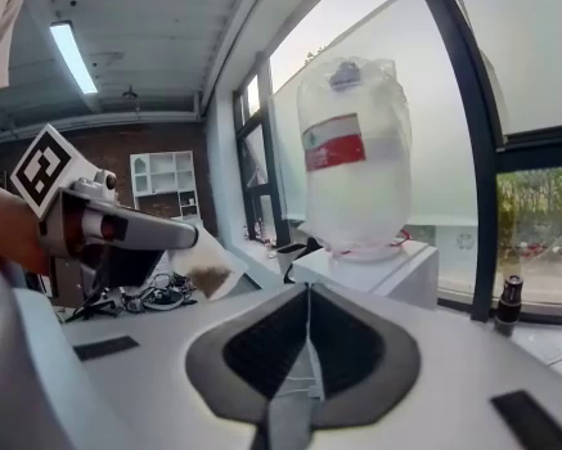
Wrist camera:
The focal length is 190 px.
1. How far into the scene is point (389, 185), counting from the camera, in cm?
about 34.3 cm
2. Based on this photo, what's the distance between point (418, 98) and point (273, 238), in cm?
about 196.2 cm
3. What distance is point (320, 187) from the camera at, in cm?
about 40.5 cm
